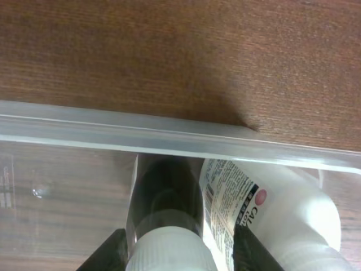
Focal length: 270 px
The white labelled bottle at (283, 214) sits 41 millimeters from the gripper's fingertips.
